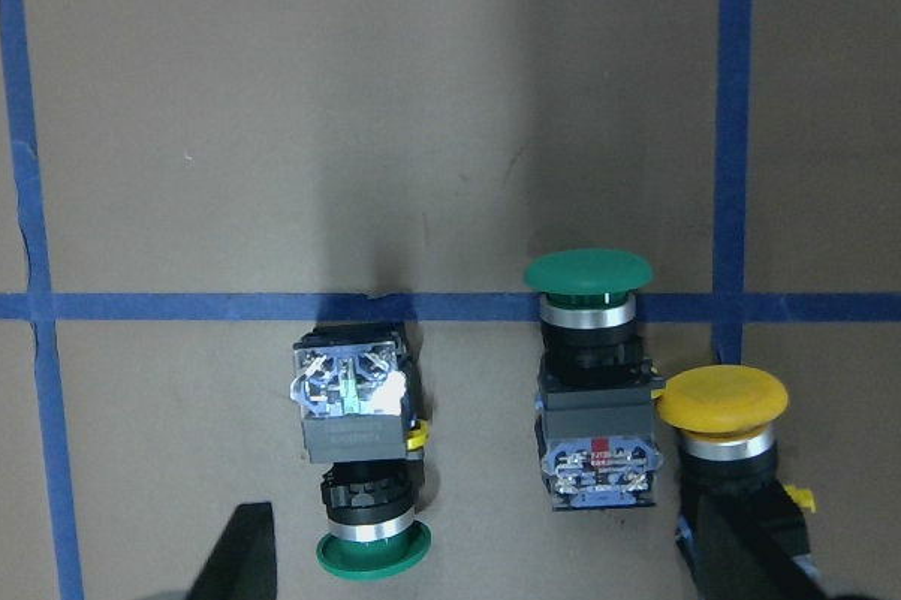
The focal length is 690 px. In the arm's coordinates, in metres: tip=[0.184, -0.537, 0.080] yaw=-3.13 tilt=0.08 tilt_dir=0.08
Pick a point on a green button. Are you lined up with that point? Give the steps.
Green button: pixel (582, 271)
Going straight down, the gripper lands at: (481, 400)
Offset right in the image ≈ 0.031 m
Offset up in the image ≈ 0.050 m
Image right, in the arm's axes = (cos(yaw), sin(yaw)) = (cos(-3.13), sin(-3.13)) = (-1.000, -0.012)
Image up, in the arm's axes = (-sin(yaw), cos(yaw)) = (0.012, -1.000)
Move = offset right × image right + offset up × image up = 0.031 × (-1.000, -0.012) + 0.050 × (0.012, -1.000) = (-0.030, -0.050) m
Goal = tip + move = (0.184, -0.537) + (-0.030, -0.050) = (0.154, -0.587) m
Distance to move = √((-0.030)² + (-0.050)²) = 0.058 m
Lined up (within 0.02 m)? 0.058 ≥ 0.02, so no
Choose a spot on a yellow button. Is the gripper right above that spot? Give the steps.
Yellow button: pixel (710, 398)
Going straight down, the gripper lands at: (481, 400)
Offset right in the image ≈ 0.070 m
Offset up in the image ≈ 0.009 m
Image right, in the arm's axes = (cos(yaw), sin(yaw)) = (cos(-3.13), sin(-3.13)) = (-1.000, -0.012)
Image up, in the arm's axes = (-sin(yaw), cos(yaw)) = (0.012, -1.000)
Move = offset right × image right + offset up × image up = 0.070 × (-1.000, -0.012) + 0.009 × (0.012, -1.000) = (-0.070, -0.010) m
Goal = tip + move = (0.184, -0.537) + (-0.070, -0.010) = (0.114, -0.547) m
Distance to move = √((-0.070)² + (-0.010)²) = 0.071 m
Lined up (within 0.02 m)? 0.071 ≥ 0.02, so no
